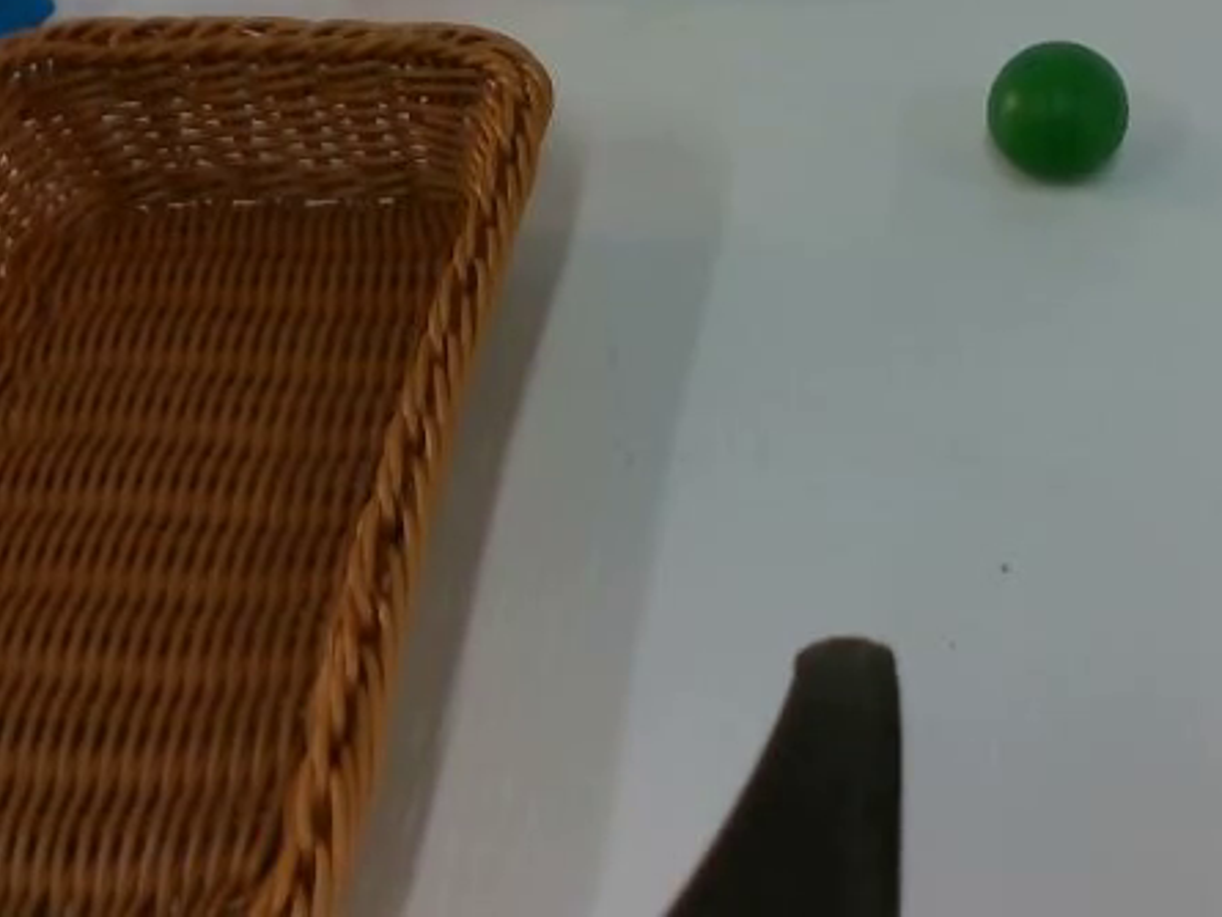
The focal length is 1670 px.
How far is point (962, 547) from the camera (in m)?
0.453
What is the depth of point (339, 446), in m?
0.474
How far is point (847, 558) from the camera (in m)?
0.453
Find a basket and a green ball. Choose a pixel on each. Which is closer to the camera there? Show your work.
Basket: pixel (473, 231), depth ~ 45.9 cm
Green ball: pixel (1061, 111), depth ~ 51.5 cm
Comparison: 45.9 < 51.5
Answer: basket
